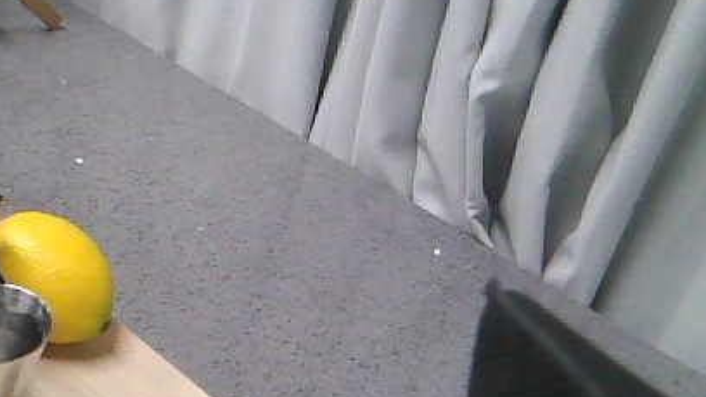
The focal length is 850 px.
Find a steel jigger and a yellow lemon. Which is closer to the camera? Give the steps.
Steel jigger: pixel (14, 314), depth ≈ 34.5 cm
Yellow lemon: pixel (49, 255), depth ≈ 46.1 cm
Compare the depths: 34.5 < 46.1
Closer to the camera: steel jigger
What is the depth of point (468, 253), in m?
0.694
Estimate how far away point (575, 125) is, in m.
0.621
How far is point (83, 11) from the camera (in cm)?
98.9
